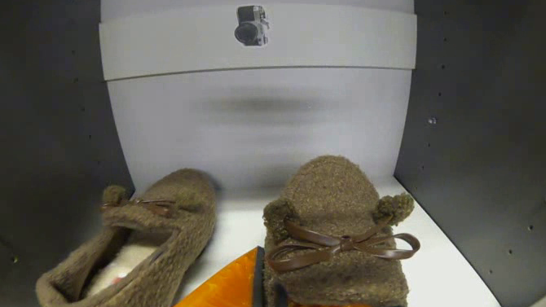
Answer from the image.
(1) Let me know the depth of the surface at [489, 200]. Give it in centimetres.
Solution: Estimated at 15.6 cm.
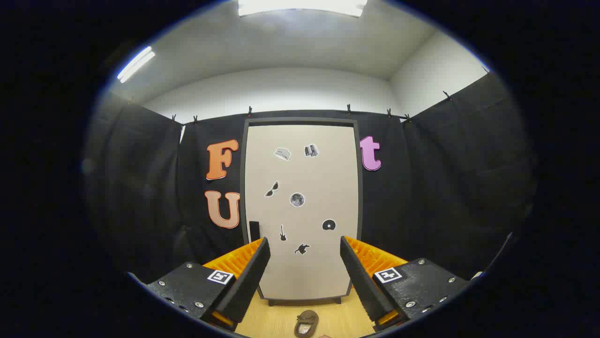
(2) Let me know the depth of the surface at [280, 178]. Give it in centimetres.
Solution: Estimated at 42.3 cm.
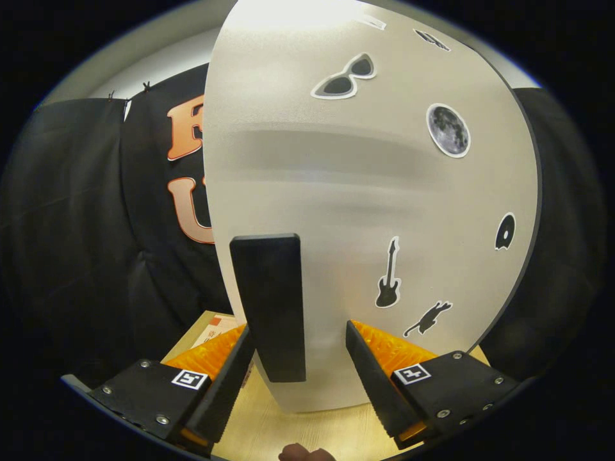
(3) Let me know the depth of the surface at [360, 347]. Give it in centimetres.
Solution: Estimated at 10.8 cm.
